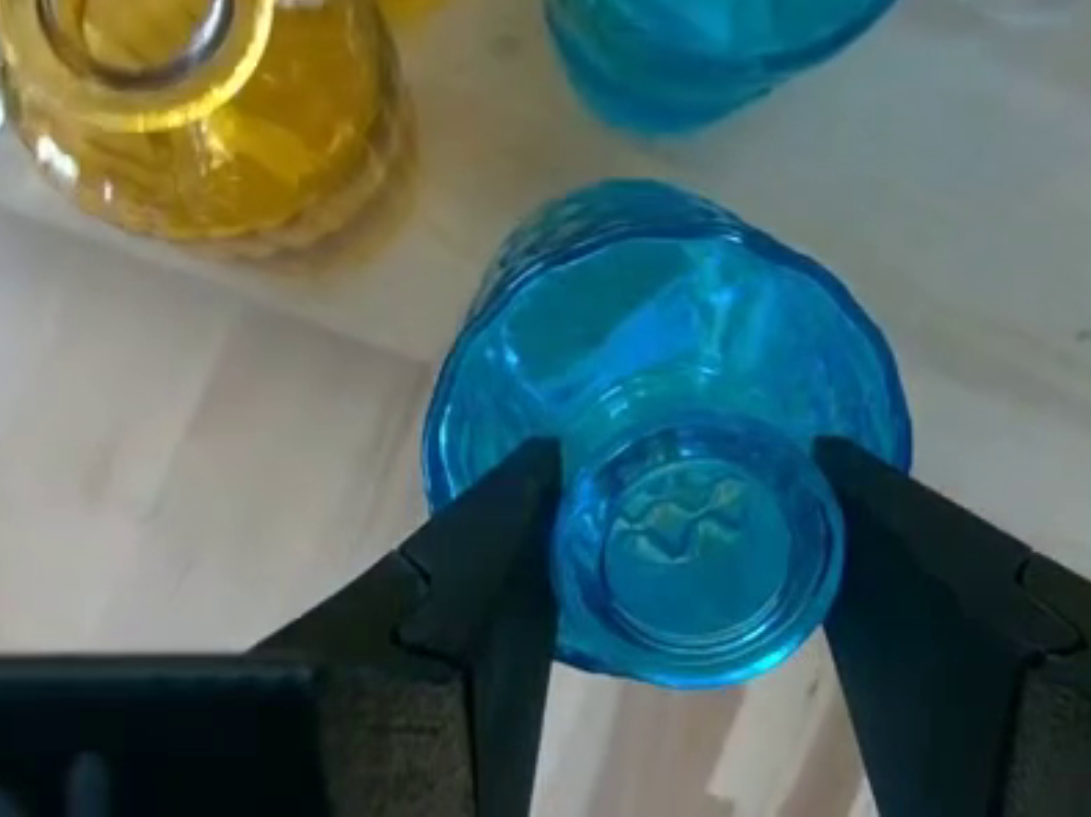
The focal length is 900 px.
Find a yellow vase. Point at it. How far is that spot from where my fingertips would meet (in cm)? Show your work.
Where the fingertips would meet: pixel (699, 484), depth: about 11.0 cm
Yellow vase: pixel (197, 53), depth: about 11.9 cm
Ahead = object depth - fingertip depth = 11.9 - 11.0 = 0.9 cm
Right of the fingertips: about -6.6 cm
Down from the fingertips: about -5.6 cm
Straight-line distance = sqrt(ahead^2 + right^2 + down^2) = sqrt(0.9^2 + (-6.6)^2 + (-5.6)^2) = 8.7 cm
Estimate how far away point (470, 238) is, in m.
0.216
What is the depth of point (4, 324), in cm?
24.4
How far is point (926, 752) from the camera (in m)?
0.074
